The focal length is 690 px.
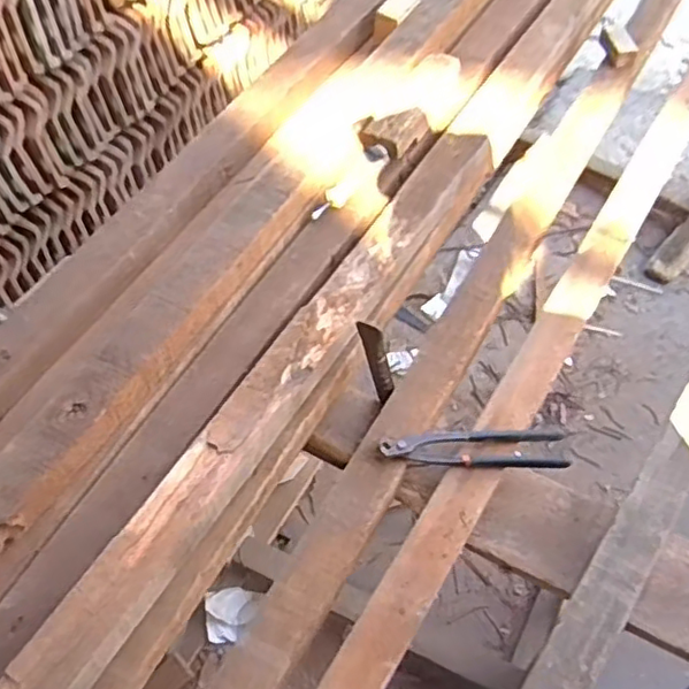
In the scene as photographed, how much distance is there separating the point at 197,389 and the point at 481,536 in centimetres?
37.0

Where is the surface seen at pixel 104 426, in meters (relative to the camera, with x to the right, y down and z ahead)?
(-0.248, 0.087, 0.705)

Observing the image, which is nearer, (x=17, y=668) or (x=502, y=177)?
(x=17, y=668)

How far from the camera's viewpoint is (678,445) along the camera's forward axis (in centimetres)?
81.2

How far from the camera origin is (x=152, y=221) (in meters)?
0.885

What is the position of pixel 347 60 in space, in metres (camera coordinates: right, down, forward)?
(0.003, -0.409, 1.153)

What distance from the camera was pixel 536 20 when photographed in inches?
50.36

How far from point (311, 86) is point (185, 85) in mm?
985

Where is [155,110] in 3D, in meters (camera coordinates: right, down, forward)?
(-0.478, -0.561, 1.896)

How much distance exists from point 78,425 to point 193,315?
0.606 feet

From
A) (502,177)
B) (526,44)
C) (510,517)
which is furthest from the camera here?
(502,177)

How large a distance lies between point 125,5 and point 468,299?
1197 mm

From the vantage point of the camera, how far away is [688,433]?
829mm

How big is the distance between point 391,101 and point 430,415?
486 millimetres

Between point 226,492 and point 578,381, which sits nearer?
point 226,492

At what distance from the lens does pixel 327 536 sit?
0.739 m

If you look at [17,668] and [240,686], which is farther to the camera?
[240,686]

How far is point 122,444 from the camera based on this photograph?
72.7cm

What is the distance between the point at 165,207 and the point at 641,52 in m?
0.881

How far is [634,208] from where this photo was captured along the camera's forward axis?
1168 millimetres

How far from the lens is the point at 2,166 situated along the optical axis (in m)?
1.524

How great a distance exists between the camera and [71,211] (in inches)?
67.75

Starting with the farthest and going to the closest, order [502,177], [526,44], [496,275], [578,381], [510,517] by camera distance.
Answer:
[502,177] > [578,381] > [526,44] > [496,275] > [510,517]
